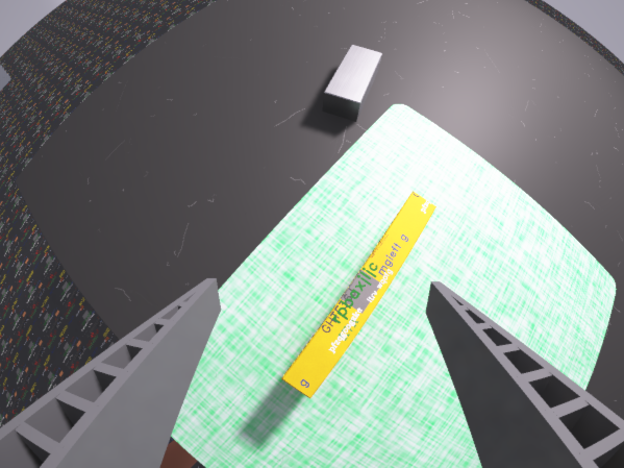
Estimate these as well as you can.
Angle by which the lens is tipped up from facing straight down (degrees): 19
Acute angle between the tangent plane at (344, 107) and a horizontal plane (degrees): 90
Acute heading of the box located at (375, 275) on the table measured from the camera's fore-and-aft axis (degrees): 34
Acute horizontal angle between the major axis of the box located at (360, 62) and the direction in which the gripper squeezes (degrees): 70
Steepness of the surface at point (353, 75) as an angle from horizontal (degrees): 0
